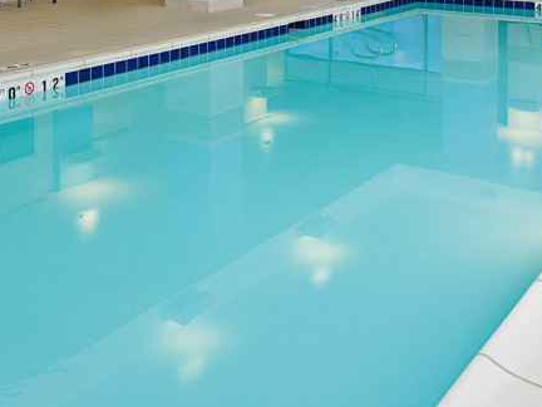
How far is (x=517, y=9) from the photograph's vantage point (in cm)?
1121

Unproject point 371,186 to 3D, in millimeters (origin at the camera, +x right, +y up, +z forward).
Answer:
(527, 90, 4666)

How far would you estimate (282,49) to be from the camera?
337 inches

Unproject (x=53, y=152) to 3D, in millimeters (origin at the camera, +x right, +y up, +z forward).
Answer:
(-1311, 305, 5247)

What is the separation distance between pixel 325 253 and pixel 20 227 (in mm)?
1403

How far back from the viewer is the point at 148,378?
9.01 ft

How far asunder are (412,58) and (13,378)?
623 cm

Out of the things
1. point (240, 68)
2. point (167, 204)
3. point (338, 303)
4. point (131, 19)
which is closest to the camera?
point (338, 303)

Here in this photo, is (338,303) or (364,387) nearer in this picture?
(364,387)

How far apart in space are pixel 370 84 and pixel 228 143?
2.15 meters

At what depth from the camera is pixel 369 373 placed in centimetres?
282

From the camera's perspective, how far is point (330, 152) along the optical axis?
17.3 feet

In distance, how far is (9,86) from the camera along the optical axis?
6.22 m

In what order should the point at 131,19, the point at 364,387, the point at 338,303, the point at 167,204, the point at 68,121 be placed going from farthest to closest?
1. the point at 131,19
2. the point at 68,121
3. the point at 167,204
4. the point at 338,303
5. the point at 364,387

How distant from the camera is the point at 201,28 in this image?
27.9 feet

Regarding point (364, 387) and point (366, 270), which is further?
point (366, 270)

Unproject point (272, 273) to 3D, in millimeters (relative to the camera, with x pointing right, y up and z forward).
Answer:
(6, -279, 3577)

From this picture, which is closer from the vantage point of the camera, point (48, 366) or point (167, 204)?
point (48, 366)

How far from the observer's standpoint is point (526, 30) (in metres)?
9.83

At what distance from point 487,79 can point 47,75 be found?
3577 millimetres

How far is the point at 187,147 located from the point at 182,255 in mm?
1737

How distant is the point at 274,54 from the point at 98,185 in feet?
13.1

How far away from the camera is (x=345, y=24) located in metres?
10.1
